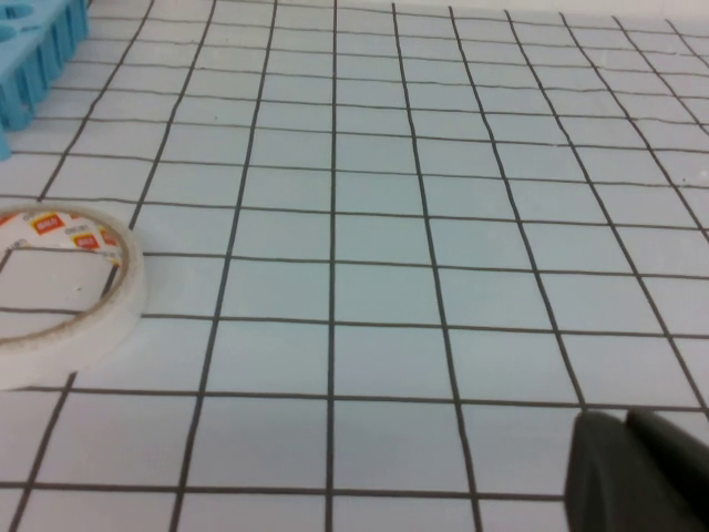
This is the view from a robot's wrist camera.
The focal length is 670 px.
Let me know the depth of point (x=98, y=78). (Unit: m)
About 0.434 m.

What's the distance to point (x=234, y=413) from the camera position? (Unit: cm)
About 24.5 cm.

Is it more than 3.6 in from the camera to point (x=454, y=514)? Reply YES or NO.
YES.

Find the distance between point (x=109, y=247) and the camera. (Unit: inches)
About 11.8 in.

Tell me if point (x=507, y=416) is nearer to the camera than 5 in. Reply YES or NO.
NO.

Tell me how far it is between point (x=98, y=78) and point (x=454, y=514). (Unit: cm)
About 35.4 cm.

